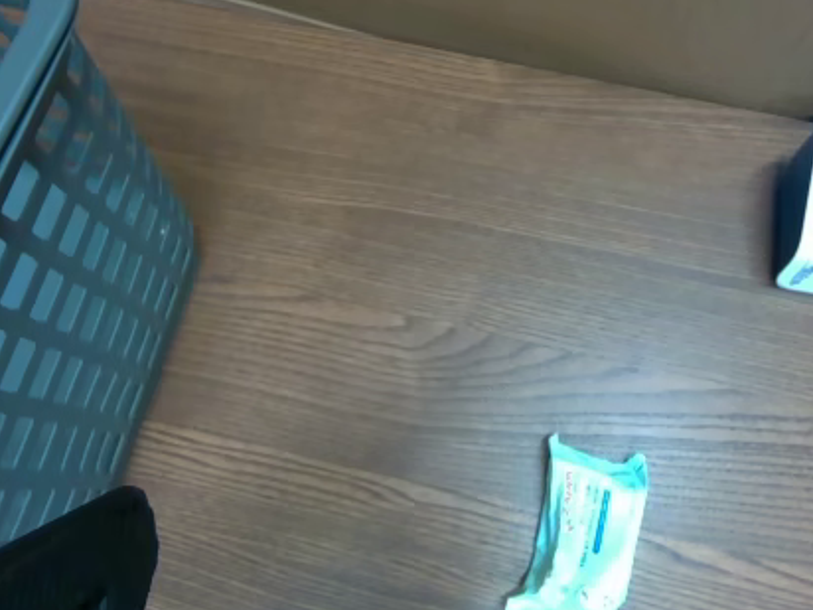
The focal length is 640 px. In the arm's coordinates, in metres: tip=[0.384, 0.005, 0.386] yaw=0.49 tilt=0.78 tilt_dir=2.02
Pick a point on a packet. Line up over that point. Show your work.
Packet: pixel (571, 595)
Going straight down, the gripper lands at: (455, 514)
Offset right in the picture ≈ 0.079 m
Offset up in the picture ≈ -0.050 m
Picture right, in the arm's axes = (cos(yaw), sin(yaw)) = (cos(0.49), sin(0.49)) = (0.882, 0.471)
Picture up, in the arm's axes = (-sin(yaw), cos(yaw)) = (-0.471, 0.882)
Move = offset right × picture right + offset up × picture up = 0.079 × (0.882, 0.471) + (-0.050) × (-0.471, 0.882) = (0.093, -0.007) m
Goal = tip + move = (0.384, 0.005) + (0.093, -0.007) = (0.477, -0.002) m
Length of the move = √(0.093² + (-0.007)²) = 0.093 m
Lined up already (within 0.02 m)? 0.093 ≥ 0.02, so no
